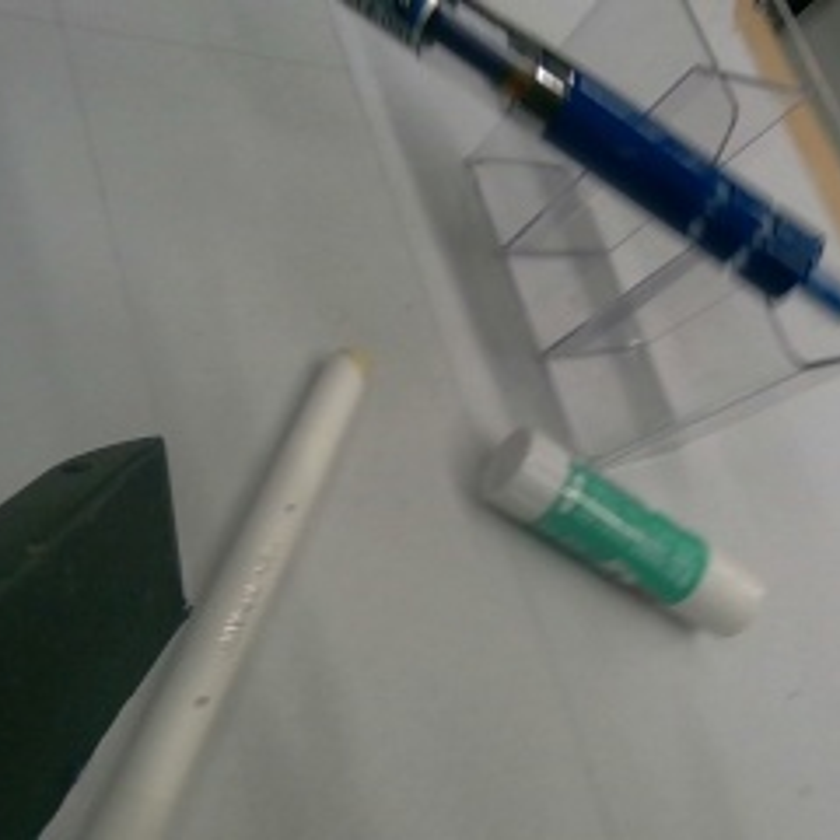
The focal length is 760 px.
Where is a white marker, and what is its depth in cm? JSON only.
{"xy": [222, 649], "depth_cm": 16.5}
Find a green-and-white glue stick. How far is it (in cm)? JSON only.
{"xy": [540, 484], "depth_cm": 21.6}
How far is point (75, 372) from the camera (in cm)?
18.2
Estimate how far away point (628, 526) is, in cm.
22.6
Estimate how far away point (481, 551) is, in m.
0.22
